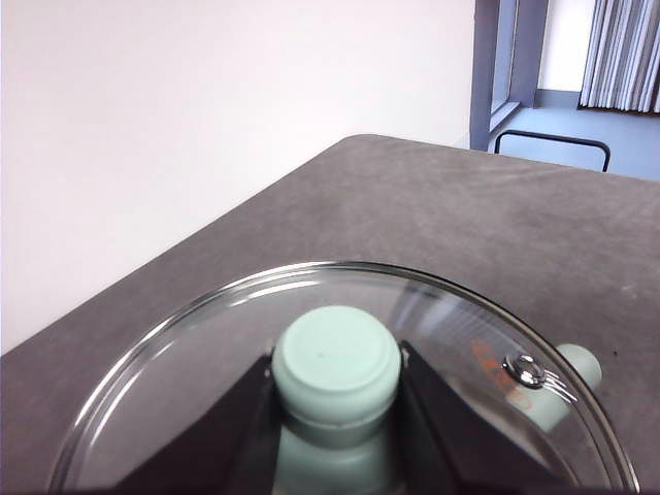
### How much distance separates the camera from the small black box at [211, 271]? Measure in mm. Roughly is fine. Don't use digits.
Small black box not visible.

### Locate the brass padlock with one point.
Can't see any brass padlock.

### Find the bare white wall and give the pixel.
[205, 123]

